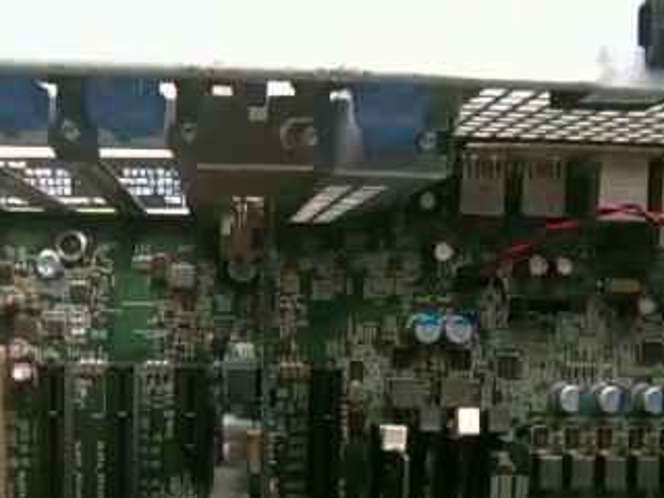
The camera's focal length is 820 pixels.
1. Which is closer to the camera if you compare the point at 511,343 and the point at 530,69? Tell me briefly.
The point at 530,69 sits closer.
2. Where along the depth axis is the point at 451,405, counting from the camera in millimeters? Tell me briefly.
Roughly 252 mm from the viewpoint.
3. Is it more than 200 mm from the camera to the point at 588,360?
Yes
